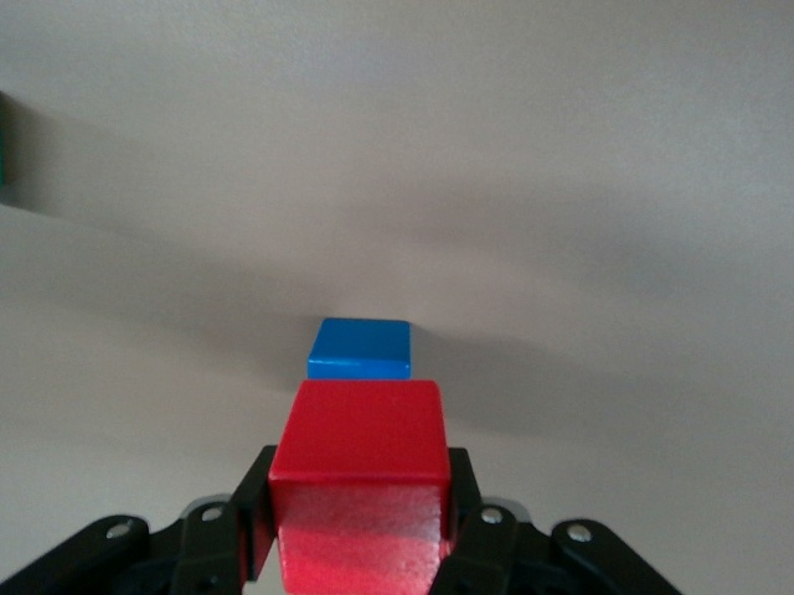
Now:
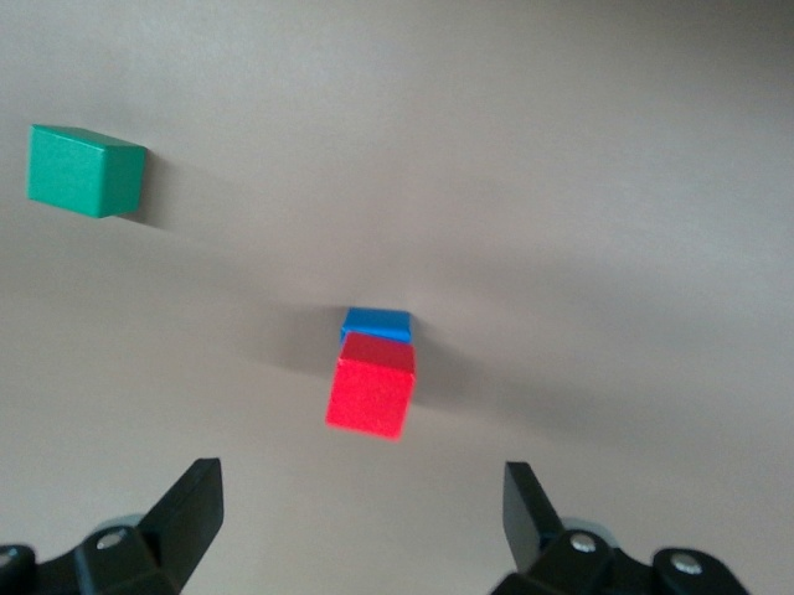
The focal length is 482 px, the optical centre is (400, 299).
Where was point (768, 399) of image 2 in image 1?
out of view
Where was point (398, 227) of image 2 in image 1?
[390, 201]
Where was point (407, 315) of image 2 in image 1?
[406, 326]
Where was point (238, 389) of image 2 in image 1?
[182, 426]
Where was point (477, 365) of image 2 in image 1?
[504, 389]
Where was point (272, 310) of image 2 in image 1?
[216, 323]
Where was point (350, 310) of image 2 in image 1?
[324, 324]
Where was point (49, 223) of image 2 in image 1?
out of view
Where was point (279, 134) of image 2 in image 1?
[200, 62]
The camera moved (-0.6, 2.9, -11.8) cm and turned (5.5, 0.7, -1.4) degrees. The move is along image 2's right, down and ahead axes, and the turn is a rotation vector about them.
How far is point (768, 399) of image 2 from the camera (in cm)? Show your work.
Match in image 1: out of view, so can't triangulate
Depth by eye ~ 40.8 cm
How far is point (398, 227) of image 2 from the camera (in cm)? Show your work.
Match in image 1: (390, 201)
Lens distortion: small
With the camera's turn undone = (390, 201) rotated by (-5.5, -0.7, 1.4) degrees = (386, 248)
Parallax in y = 248 - 227 = 21 px
Pixels from centre = 248 - 299 = -51 px
Depth = (focal length * move down - pixels from centre * move ahead) / parallax = (482 * 2.9 - (-51) * (-11.8)) / 21 = (1397.8 - 601.8) / 21 = 796 / 21 = 37.9 cm
